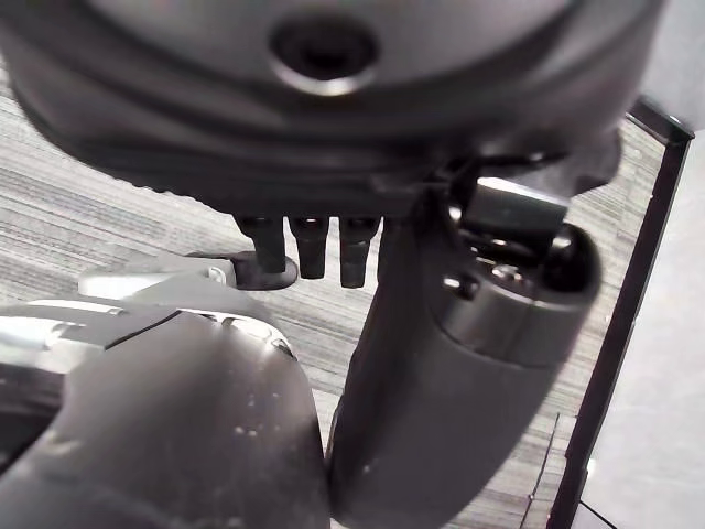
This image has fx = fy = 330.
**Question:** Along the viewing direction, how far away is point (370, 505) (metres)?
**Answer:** 0.074 m

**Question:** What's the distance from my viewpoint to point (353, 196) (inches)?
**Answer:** 2.5 in

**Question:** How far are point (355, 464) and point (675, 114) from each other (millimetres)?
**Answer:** 1069 mm

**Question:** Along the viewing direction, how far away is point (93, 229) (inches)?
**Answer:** 21.1 in

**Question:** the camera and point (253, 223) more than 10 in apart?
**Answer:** nope

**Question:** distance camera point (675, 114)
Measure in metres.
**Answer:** 0.741 m

